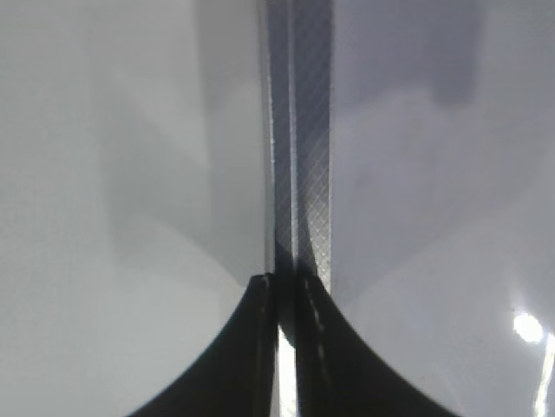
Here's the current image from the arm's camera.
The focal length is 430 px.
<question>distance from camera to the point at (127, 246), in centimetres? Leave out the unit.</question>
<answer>12.9</answer>
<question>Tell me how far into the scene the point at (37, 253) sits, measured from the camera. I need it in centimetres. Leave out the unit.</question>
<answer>12.6</answer>
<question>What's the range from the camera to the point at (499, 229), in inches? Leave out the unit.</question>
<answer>5.4</answer>
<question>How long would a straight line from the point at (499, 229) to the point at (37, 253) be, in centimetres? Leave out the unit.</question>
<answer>14.1</answer>
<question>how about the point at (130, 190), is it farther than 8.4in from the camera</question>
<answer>Nope</answer>
